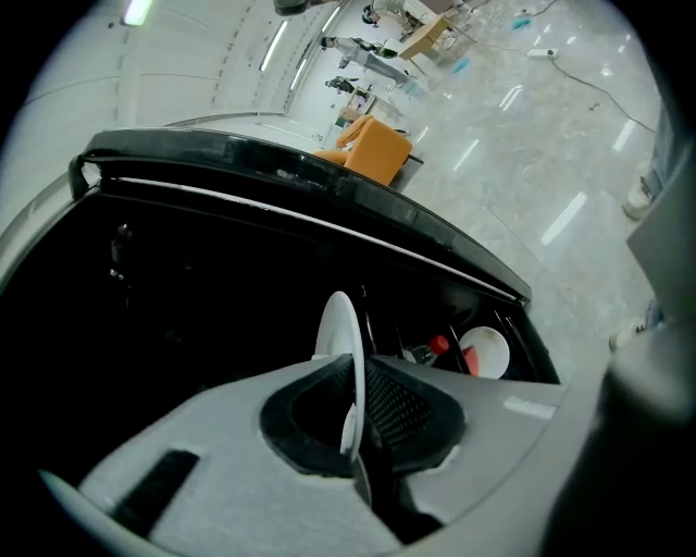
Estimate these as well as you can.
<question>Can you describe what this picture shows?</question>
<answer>A gripper holds a white plate on its edge over a dark, open compartment containing a few other items, with an orange chair and people in a bright room beyond.</answer>
<question>I'd like to know which is nearer the camera: the spot at <380, 124> or the spot at <492, 258>.</question>
<answer>The spot at <492, 258>.</answer>
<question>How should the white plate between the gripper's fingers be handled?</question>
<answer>Keep a steady, gentle grip on its rim and lower it slowly so it doesn't slip or knock against anything.</answer>
